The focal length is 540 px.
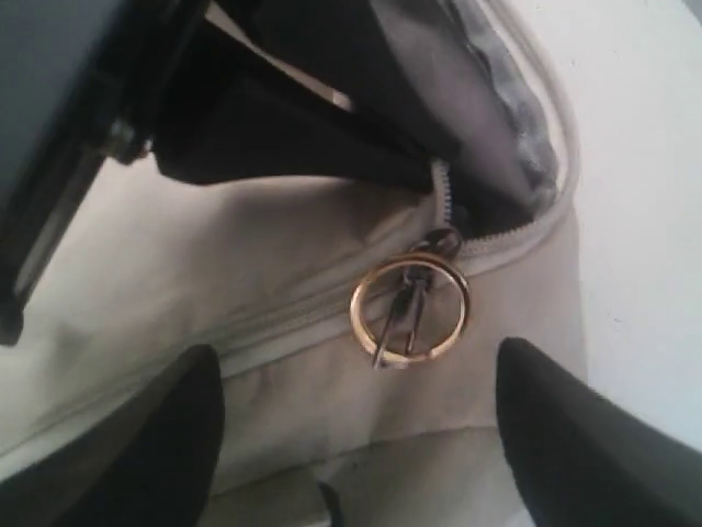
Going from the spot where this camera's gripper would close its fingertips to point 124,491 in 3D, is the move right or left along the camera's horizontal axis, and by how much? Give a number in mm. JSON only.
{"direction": "left", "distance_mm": 30}

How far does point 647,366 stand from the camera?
1.277 ft

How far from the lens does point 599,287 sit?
0.39m

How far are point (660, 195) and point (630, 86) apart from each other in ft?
0.30

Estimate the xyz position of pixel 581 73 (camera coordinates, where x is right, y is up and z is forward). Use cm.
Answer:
(18.1, 13.0, 42.5)

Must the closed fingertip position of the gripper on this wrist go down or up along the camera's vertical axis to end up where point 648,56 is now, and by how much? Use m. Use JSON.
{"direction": "up", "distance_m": 0.183}

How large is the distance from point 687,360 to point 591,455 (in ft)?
1.29

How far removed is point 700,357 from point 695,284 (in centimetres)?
5.4

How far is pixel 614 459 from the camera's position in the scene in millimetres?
73

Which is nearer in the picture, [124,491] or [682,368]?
[124,491]

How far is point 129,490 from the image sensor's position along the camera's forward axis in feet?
0.22

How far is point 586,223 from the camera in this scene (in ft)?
1.31

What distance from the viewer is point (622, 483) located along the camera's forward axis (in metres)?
0.07

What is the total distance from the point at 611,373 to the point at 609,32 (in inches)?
10.59

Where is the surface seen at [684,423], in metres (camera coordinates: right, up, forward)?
(0.238, -0.131, 0.388)

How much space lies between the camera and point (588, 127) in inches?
16.41

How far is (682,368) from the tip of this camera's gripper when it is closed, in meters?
0.37

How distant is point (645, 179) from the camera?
0.42 metres

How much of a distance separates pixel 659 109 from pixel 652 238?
109 millimetres

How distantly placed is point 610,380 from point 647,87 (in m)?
0.24

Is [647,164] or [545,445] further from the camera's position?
[647,164]

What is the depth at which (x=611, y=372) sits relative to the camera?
38.1 centimetres

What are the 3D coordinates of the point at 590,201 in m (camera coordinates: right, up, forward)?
(0.179, 0.028, 0.404)

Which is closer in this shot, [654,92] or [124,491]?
[124,491]

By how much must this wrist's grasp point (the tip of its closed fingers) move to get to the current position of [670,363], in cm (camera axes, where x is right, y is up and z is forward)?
(23.0, -5.6, 27.5)
